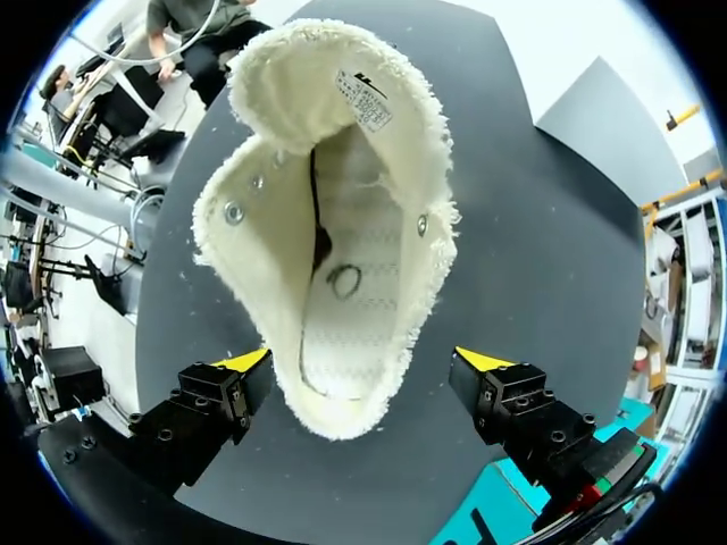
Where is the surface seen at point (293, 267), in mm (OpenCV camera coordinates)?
(-42, -1, 137)

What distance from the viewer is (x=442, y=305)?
0.172 metres

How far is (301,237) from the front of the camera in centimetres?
14.5

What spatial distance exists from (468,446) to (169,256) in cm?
32.7

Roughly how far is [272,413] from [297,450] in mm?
41

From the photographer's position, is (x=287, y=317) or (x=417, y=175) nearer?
(x=417, y=175)

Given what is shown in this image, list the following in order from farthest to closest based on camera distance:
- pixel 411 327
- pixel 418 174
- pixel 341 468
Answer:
pixel 341 468
pixel 411 327
pixel 418 174

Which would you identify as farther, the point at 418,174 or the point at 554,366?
the point at 554,366

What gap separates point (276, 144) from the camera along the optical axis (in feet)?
0.297

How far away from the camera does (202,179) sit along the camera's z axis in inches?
7.02

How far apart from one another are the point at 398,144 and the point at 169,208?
0.754 feet

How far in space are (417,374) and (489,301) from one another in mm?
80

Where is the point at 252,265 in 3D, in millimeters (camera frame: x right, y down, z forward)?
(-52, -2, 103)

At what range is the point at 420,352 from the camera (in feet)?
0.551

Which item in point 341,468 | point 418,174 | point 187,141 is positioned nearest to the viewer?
point 418,174

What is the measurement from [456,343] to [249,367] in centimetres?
14.6

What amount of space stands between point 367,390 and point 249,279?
0.109 m

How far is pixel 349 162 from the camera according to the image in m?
0.175

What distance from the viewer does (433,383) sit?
16.5 centimetres

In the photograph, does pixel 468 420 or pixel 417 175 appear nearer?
pixel 417 175

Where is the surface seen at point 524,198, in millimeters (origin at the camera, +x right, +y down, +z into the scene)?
(150, -67, 183)

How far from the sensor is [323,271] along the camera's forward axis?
0.533 feet

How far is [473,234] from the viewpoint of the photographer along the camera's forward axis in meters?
0.178
